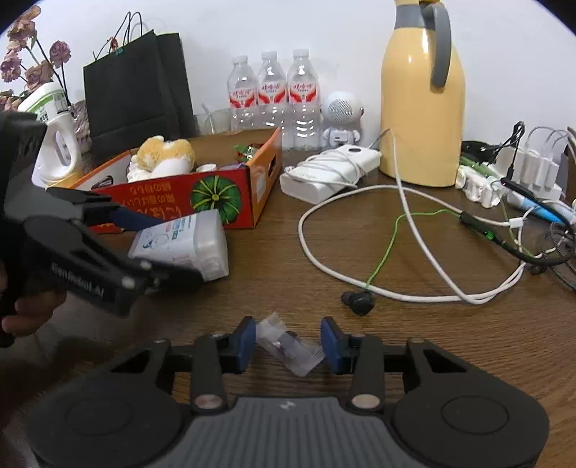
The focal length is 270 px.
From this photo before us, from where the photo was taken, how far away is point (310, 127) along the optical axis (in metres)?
0.507

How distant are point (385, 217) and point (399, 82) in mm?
208

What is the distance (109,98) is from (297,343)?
2.117 feet

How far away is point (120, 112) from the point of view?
0.446 m

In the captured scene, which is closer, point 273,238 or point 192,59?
point 273,238

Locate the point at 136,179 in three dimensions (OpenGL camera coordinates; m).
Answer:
(-0.249, 0.132, -0.375)

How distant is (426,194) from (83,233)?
0.372 meters

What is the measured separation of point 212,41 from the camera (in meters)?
0.429

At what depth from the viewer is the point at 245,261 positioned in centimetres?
24.4

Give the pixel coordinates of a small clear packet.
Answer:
[288, 346]

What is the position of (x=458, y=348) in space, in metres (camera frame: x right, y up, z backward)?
(0.118, -0.061, -0.151)

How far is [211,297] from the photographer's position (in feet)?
0.689

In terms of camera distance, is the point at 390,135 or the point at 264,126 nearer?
the point at 390,135

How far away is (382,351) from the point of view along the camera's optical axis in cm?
8.2

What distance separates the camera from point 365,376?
67 mm

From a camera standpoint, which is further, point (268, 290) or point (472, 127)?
point (472, 127)

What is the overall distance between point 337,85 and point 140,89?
41.6 cm

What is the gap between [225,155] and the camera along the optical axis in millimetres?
451
